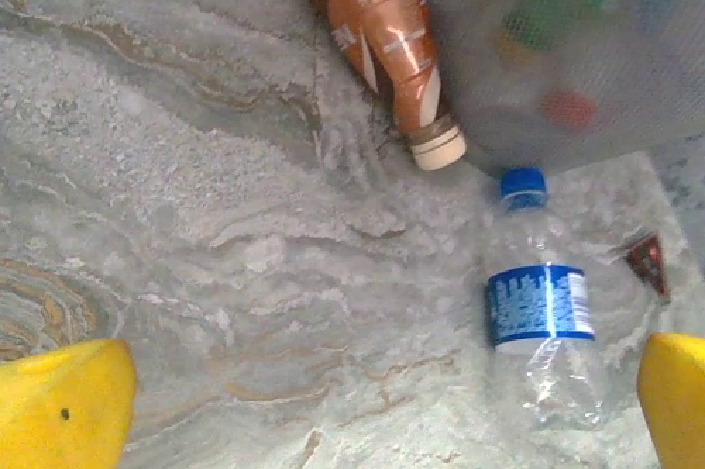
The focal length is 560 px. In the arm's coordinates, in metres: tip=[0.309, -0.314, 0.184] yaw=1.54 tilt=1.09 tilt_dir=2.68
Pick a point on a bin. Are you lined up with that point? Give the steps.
Bin: pixel (509, 33)
Where the gripper would land, going straight down: (114, 412)
Offset right in the picture ~ 0.148 m
Offset up in the picture ~ 0.201 m
Picture right, in the arm's axes = (cos(yaw), sin(yaw)) = (cos(1.54), sin(1.54)) = (0.031, 1.000)
Picture up, in the arm's axes = (-sin(yaw), cos(yaw)) = (-1.000, 0.031)
Move = offset right * picture right + offset up * picture up = 0.148 * (0.031, 1.000) + 0.201 * (-1.000, 0.031) = (-0.196, 0.154) m
Goal = tip + move = (0.309, -0.314) + (-0.196, 0.154) = (0.113, -0.160) m
Length of the move = sqrt((-0.196)**2 + 0.154**2) = 0.249 m
Lined up (within 0.02 m)? 0.249 >= 0.02, so no
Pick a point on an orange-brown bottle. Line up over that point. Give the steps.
Orange-brown bottle: pixel (377, 4)
Where the gripper would land, going straight down: (114, 412)
Offset right in the picture ~ 0.078 m
Offset up in the picture ~ 0.205 m
Picture right, in the arm's axes = (cos(yaw), sin(yaw)) = (cos(1.54), sin(1.54)) = (0.031, 1.000)
Picture up, in the arm's axes = (-sin(yaw), cos(yaw)) = (-1.000, 0.031)
Move = offset right * picture right + offset up * picture up = 0.078 * (0.031, 1.000) + 0.205 * (-1.000, 0.031) = (-0.203, 0.084) m
Goal = tip + move = (0.309, -0.314) + (-0.203, 0.084) = (0.106, -0.230) m
Length of the move = sqrt((-0.203)**2 + 0.084**2) = 0.220 m
Lined up already (within 0.02 m)? 0.220 >= 0.02, so no
